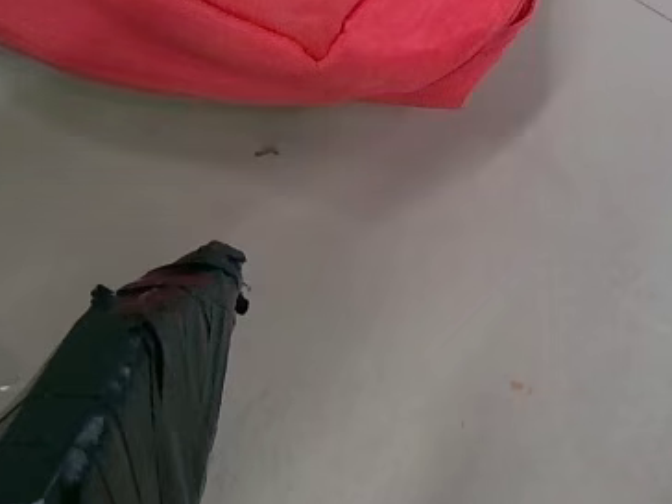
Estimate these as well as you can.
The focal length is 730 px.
Q: Compute the depth of the spot at pixel <632, 148> in camera coordinates.
(A) 0.261 meters
(B) 0.528 meters
A: (A) 0.261 meters
Q: Compute the depth of the spot at pixel <593, 479> in camera coordinates.
(A) 0.184 meters
(B) 0.366 meters
A: (A) 0.184 meters
Q: Compute the depth of the spot at pixel <565, 80> in camera coordinates.
(A) 0.494 meters
(B) 0.279 meters
A: (B) 0.279 meters
Q: Compute the depth of the spot at pixel <617, 327> in camera coordinates.
(A) 0.403 meters
(B) 0.059 meters
(C) 0.111 meters
(D) 0.212 meters
A: (D) 0.212 meters
